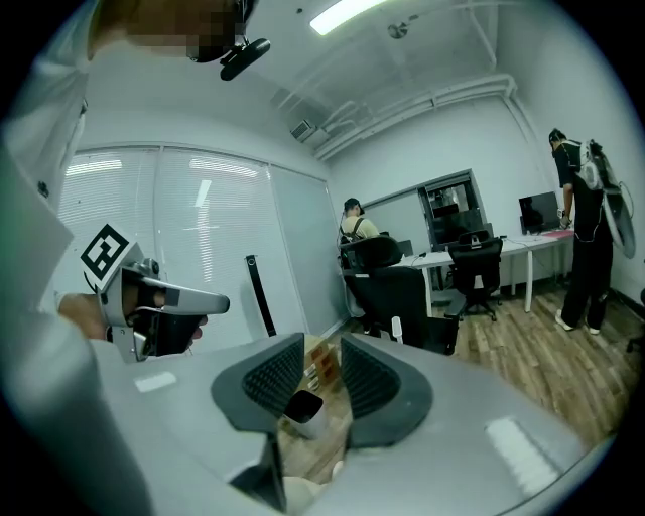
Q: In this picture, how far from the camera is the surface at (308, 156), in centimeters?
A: roughly 231.3 cm
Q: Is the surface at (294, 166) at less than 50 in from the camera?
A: no
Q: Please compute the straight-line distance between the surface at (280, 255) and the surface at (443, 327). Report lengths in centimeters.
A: roughly 159.1 cm
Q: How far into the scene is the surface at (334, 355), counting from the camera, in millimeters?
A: roughly 1282 mm
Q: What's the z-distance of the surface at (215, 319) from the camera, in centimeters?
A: roughly 102.4 cm
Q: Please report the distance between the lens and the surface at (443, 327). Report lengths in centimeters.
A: roughly 82.0 cm
